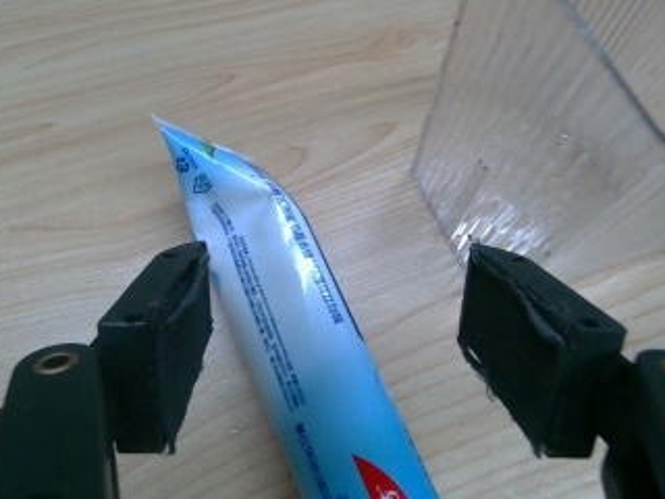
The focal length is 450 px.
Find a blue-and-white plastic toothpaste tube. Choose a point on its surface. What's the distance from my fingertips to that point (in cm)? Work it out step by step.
Where the fingertips would meet: at (331, 280), depth ≈ 11.4 cm
Blue-and-white plastic toothpaste tube: at (352, 456), depth ≈ 12.9 cm
Forward = object depth - fingertip depth = 12.9 - 11.4 = 1.5 cm
Right of the fingertips ≈ 0.7 cm
Down from the fingertips ≈ 5.2 cm
Distance = sqrt(forward^2 + right^2 + down^2) = sqrt(1.5^2 + 0.7^2 + 5.2^2) = 5.5 cm
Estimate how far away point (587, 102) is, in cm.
10.9
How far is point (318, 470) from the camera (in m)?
0.132
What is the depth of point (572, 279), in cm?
19.2
